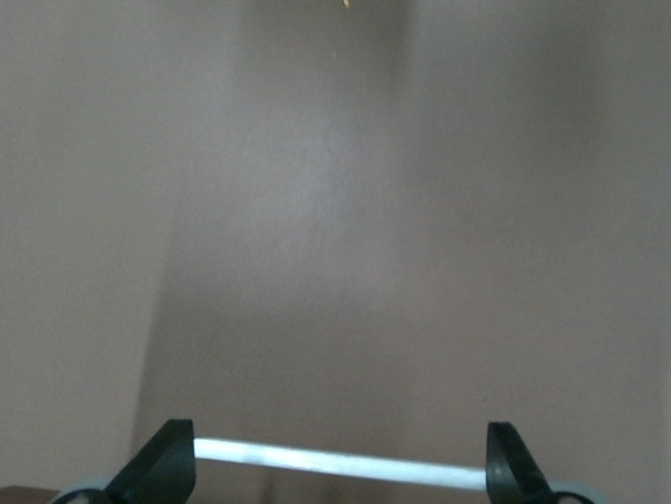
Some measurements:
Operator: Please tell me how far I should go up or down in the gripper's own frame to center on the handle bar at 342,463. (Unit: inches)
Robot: The up/down move of the end effector in its own frame that lines it up with the handle bar at 342,463 is 3 in down.
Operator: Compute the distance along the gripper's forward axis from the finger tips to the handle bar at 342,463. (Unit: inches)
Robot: The axial distance from the jaws to the handle bar at 342,463 is 6 in.
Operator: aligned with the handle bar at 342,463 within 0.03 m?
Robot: Nope.
